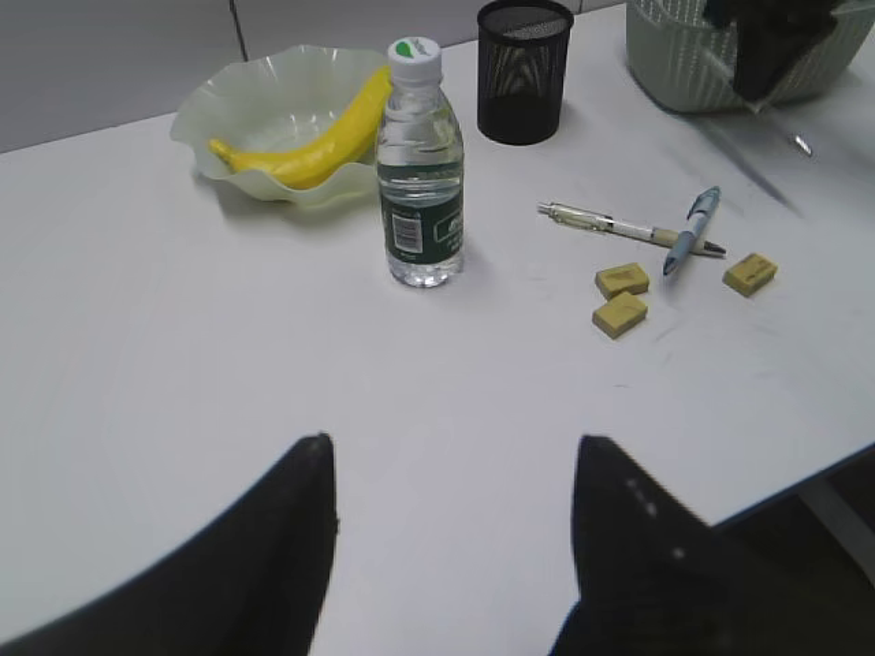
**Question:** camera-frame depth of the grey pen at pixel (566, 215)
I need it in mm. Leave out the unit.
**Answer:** 535

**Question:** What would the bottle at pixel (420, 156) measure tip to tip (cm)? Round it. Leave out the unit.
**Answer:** 17

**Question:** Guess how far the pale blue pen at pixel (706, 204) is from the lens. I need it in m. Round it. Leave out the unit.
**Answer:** 0.53

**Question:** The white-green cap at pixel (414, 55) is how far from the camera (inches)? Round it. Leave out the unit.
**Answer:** 15

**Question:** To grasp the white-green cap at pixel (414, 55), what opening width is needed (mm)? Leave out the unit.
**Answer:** 29

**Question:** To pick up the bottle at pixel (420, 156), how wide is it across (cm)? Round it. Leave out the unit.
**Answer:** 5

